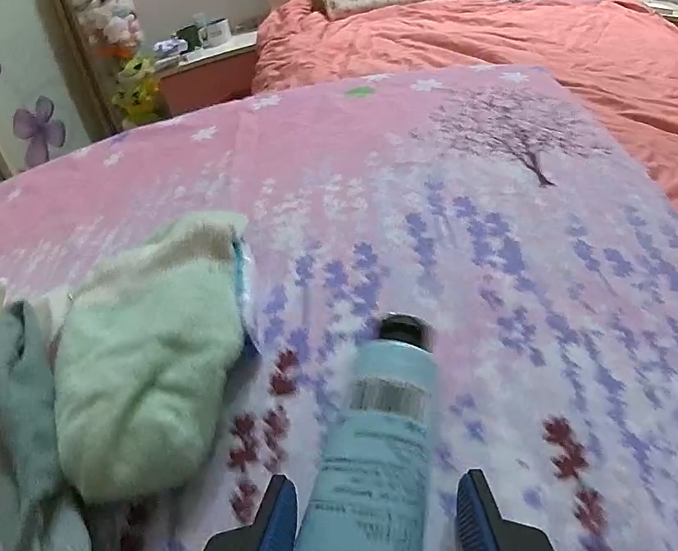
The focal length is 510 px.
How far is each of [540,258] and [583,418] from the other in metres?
0.070

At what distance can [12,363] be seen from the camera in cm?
14.4

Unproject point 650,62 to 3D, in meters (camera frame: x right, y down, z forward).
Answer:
(0.771, -0.589, 1.048)

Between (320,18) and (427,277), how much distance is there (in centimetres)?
167.2

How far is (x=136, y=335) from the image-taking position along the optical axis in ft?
0.459

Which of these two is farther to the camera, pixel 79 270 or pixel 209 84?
pixel 209 84

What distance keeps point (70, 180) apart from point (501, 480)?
354 mm

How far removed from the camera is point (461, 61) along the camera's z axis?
1131 mm

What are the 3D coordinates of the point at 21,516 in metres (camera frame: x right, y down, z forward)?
(-0.087, 0.059, 0.105)

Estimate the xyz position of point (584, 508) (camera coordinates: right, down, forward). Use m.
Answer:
(0.061, 0.056, 0.105)

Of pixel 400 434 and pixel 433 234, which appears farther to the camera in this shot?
pixel 433 234

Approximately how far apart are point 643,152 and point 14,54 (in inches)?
74.58

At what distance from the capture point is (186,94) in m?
1.802

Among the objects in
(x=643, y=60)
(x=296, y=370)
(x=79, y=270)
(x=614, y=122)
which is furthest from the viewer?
(x=643, y=60)

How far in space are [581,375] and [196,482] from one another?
11.8cm

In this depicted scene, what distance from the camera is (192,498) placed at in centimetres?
12.9

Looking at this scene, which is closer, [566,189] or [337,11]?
[566,189]

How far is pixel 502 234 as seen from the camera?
0.630 feet

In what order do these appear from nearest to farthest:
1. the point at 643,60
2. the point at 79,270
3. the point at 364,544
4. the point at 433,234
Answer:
the point at 364,544 → the point at 433,234 → the point at 79,270 → the point at 643,60

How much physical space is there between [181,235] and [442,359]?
97 millimetres

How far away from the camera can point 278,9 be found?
1687 millimetres

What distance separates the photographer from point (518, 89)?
307 millimetres

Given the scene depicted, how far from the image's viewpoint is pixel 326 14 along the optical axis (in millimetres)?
1685
